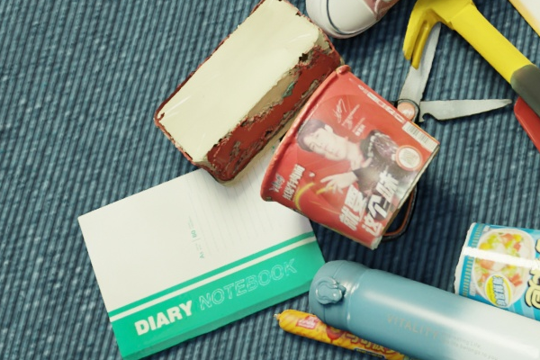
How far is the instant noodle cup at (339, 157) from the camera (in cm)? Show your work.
Edge pixels: (349, 68), (264, 200)
Physical span ≈ 13.5 cm
Span in pixels = √((349 − 264)² + (200 − 68)²) = 157 px
Focal length ≈ 830 px
Depth = focal length × physical span ÷ span in pixels = 830 × 13.5 ÷ 157 = 71.4 cm
